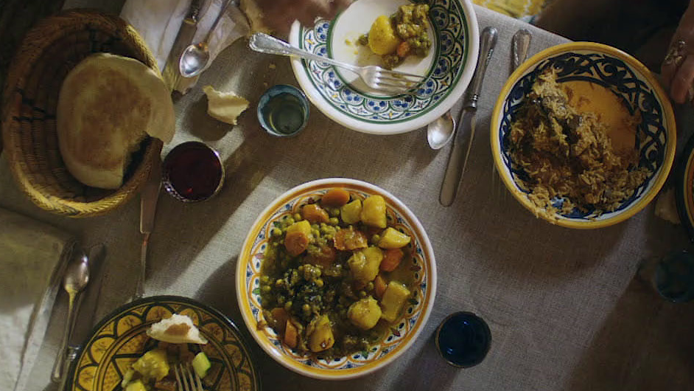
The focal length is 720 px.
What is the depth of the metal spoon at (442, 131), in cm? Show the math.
Edge pixels: (441, 116), (440, 149)
Actual size parallel to the image plane ≈ 5.7 cm
Size in the image = sqrt((441 - 440)^2 + (149 - 116)^2) = 33 px
Distance = focal length * actual size / size in the image = 720 * 5.7 / 33 = 124.4 cm
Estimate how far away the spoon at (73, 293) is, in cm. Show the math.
Edge pixels: (86, 253), (53, 382)
Actual size parallel to the image plane ≈ 21.6 cm
Size in the image = sqrt((86 - 53)^2 + (382 - 253)^2) = 133 px
Distance = focal length * actual size / size in the image = 720 * 21.6 / 133 = 116.9 cm
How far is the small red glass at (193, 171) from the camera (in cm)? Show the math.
Edge pixels: (161, 171), (224, 171)
Actual size parallel to the image plane ≈ 10.3 cm
Size in the image = 224 - 161 = 63 px
Distance = focal length * actual size / size in the image = 720 * 10.3 / 63 = 117.7 cm
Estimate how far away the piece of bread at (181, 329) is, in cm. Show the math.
Edge pixels: (148, 335), (204, 337)
Actual size parallel to the image plane ≈ 8.5 cm
Size in the image = sqrt((204 - 148)^2 + (337 - 335)^2) = 56 px
Distance = focal length * actual size / size in the image = 720 * 8.5 / 56 = 109.3 cm
